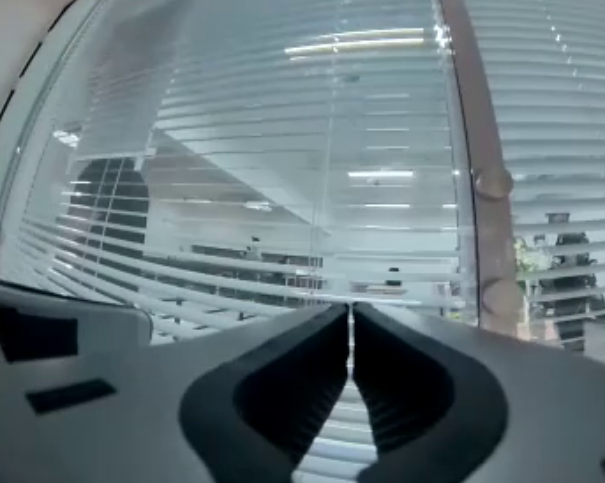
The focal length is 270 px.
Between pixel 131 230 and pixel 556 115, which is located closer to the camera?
pixel 556 115

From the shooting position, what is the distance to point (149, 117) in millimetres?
431

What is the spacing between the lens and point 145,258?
378 mm

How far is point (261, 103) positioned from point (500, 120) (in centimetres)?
31.3

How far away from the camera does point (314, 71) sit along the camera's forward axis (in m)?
0.322

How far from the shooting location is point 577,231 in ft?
0.614

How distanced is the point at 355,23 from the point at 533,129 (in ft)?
0.975

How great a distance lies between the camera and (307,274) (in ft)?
0.961

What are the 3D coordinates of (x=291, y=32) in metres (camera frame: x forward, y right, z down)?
(0.347, -0.029, -0.332)

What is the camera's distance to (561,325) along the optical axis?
7.39 inches

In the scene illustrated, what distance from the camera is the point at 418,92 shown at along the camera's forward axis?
264 millimetres

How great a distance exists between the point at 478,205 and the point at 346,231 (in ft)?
0.451

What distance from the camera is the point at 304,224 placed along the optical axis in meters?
0.301

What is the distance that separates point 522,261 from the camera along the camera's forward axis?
204 mm

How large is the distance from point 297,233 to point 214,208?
0.400 feet

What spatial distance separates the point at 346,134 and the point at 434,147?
105mm

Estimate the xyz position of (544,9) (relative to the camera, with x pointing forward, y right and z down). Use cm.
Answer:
(19.6, 35.6, -33.0)

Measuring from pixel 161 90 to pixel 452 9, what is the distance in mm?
519

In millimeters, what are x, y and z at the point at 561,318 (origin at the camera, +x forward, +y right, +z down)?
(188, 240, 90)

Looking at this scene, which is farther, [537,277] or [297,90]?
[297,90]

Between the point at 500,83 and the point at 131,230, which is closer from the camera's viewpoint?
the point at 500,83
